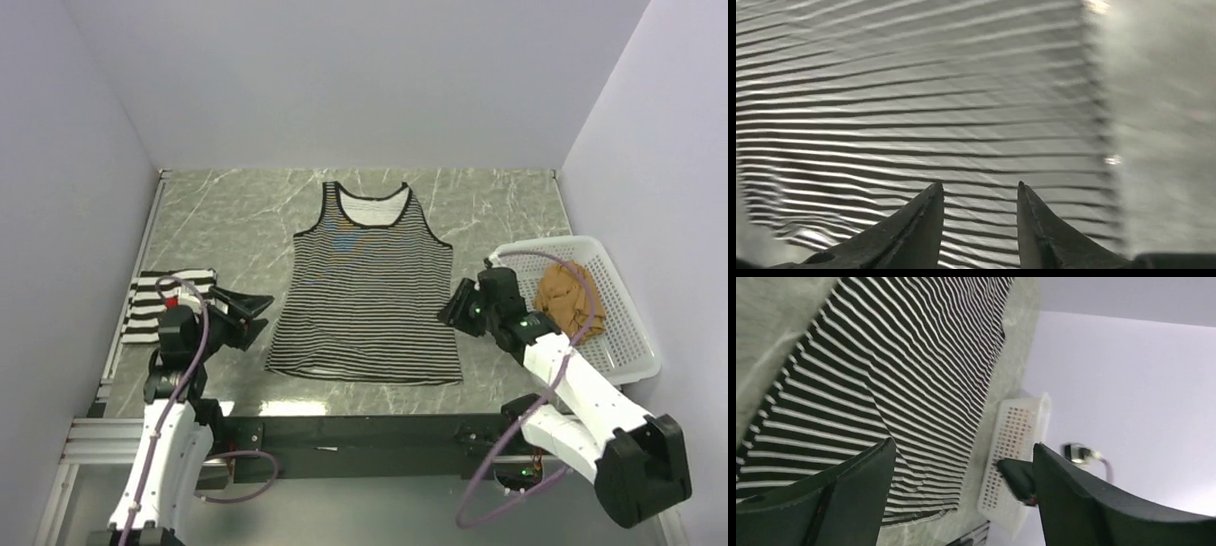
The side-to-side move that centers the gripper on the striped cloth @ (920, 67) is four centimetres to the left.
